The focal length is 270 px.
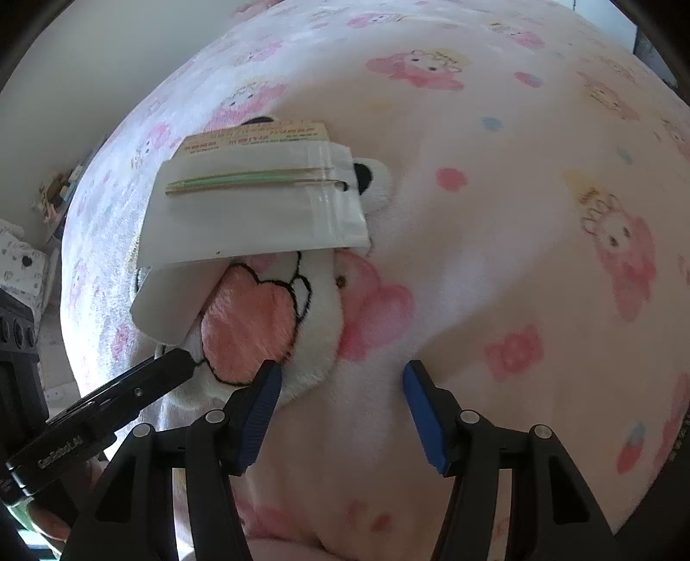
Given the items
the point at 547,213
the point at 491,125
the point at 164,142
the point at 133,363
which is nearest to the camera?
the point at 547,213

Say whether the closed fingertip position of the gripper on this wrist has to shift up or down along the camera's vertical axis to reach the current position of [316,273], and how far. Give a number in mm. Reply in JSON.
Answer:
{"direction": "up", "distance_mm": 48}

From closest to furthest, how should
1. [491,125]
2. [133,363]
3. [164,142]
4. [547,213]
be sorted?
[547,213] < [491,125] < [133,363] < [164,142]

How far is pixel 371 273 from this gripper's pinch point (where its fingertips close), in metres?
0.05

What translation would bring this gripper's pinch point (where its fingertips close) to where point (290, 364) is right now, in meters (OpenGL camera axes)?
(-0.027, 0.002, 0.000)

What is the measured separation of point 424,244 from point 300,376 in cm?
9.1

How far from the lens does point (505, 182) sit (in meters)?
0.12

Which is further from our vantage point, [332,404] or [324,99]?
[324,99]

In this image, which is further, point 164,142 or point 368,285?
point 164,142

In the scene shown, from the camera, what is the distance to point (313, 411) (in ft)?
0.40

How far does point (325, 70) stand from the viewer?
0.19m

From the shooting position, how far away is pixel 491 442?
62 millimetres

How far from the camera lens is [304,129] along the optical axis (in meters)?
0.15

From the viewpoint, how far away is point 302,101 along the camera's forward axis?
0.585 ft

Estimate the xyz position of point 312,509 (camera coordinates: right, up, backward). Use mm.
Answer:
(-16, -116, -110)

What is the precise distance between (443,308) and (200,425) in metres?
0.11

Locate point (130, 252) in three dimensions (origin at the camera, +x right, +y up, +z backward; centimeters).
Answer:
(-19.8, 4.1, -19.0)

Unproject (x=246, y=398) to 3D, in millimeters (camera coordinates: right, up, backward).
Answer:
(-34, -37, -87)

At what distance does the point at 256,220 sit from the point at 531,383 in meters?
0.15

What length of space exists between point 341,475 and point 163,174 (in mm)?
189

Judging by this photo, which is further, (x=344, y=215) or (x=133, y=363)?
(x=133, y=363)

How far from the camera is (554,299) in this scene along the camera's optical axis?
103mm

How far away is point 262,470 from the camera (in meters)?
0.12

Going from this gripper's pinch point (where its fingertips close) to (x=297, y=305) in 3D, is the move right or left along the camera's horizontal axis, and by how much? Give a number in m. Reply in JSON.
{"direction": "left", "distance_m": 0.023}

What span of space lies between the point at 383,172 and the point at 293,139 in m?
0.06

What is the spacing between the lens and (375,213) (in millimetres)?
136
